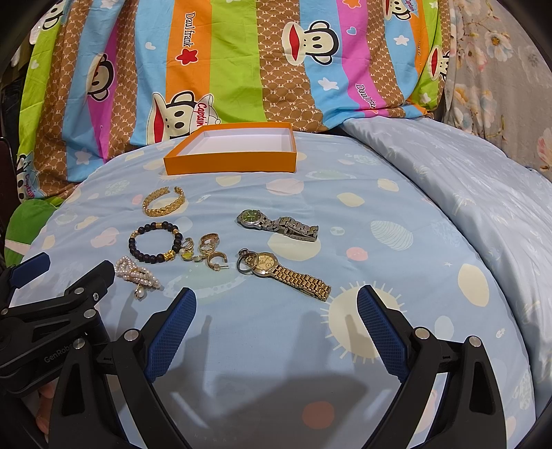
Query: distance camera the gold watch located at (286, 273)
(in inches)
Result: 6.5
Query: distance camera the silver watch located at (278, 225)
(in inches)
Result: 8.1
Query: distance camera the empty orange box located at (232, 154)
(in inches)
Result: 11.5
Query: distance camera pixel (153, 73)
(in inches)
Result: 15.9
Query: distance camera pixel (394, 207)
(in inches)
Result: 9.5
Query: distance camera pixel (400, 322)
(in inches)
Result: 3.0
